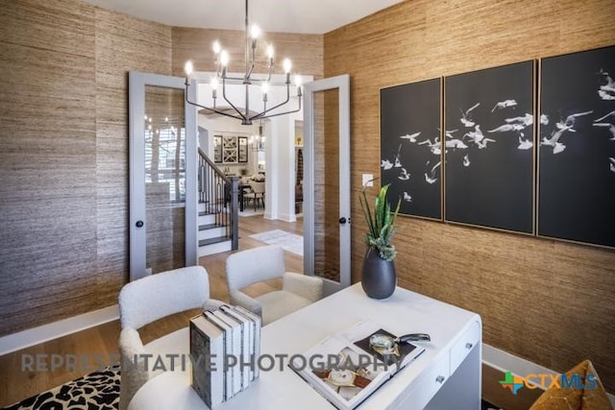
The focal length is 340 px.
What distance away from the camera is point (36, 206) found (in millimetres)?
2732

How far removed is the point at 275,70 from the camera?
11.7ft

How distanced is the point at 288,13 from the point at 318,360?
9.52 ft

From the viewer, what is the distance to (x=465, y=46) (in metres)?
2.47

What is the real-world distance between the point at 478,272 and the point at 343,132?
1.66m

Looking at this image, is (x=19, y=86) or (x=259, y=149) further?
(x=259, y=149)

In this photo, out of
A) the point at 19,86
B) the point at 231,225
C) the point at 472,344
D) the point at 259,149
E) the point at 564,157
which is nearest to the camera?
the point at 472,344

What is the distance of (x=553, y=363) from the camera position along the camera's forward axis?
220 cm

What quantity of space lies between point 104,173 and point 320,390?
9.27ft

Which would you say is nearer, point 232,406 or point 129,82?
point 232,406

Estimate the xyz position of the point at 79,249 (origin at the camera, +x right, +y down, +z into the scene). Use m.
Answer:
(-1.98, 0.38, 2.97)

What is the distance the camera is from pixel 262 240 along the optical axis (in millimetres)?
6383

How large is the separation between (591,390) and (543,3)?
7.35ft

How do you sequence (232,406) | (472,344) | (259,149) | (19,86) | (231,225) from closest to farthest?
(232,406) < (472,344) < (19,86) < (231,225) < (259,149)

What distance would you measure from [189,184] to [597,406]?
3249 mm

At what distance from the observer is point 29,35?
8.64 feet

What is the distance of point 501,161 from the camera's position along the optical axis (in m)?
2.31

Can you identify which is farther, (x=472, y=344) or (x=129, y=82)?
(x=129, y=82)

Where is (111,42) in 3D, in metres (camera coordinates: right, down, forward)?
(-1.71, -1.42, 3.01)

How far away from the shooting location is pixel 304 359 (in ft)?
4.12

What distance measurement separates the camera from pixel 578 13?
198cm

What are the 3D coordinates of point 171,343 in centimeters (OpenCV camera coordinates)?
(-72, 74, 183)

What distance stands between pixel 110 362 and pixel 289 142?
6189mm
